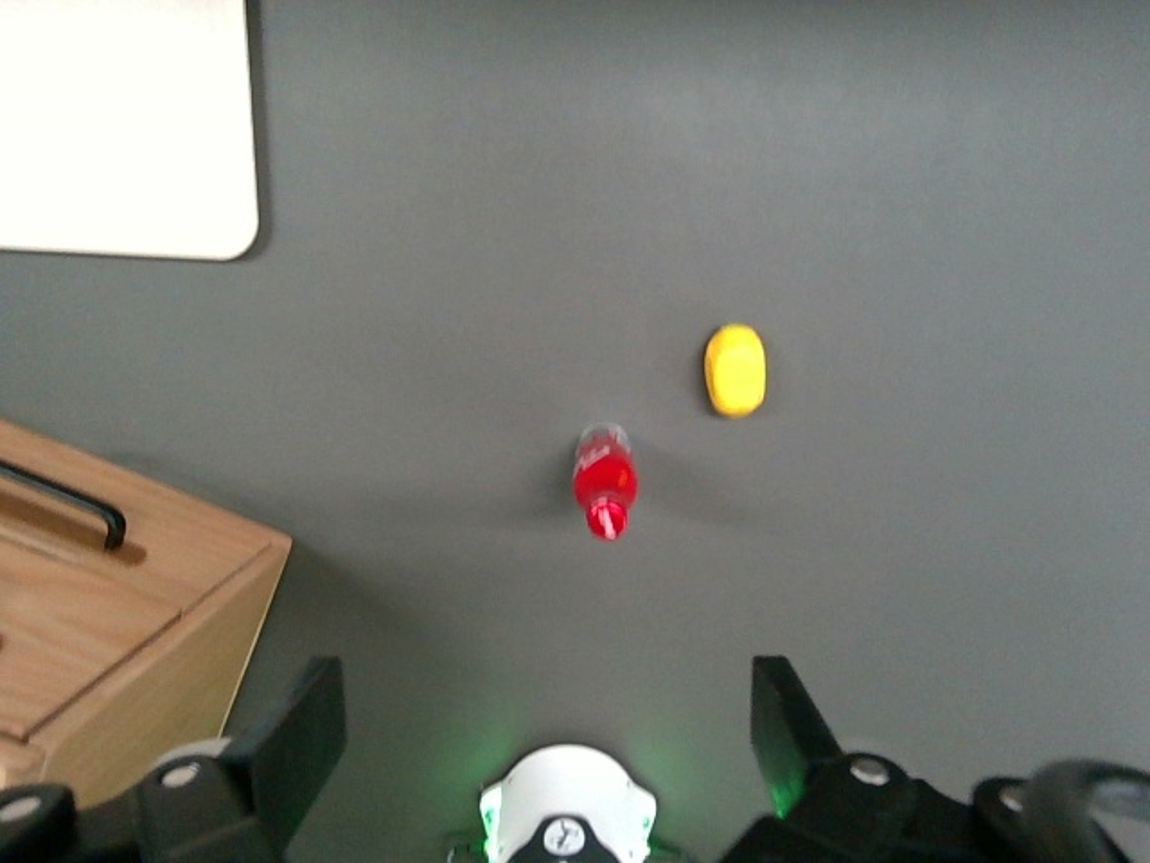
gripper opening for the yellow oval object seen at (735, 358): 2.1 in
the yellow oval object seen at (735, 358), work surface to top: 1.6 in
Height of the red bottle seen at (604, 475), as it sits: 7.5 in
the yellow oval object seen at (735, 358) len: 3.2 in
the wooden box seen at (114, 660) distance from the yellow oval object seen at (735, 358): 20.0 in
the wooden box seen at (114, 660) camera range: 17.4 in
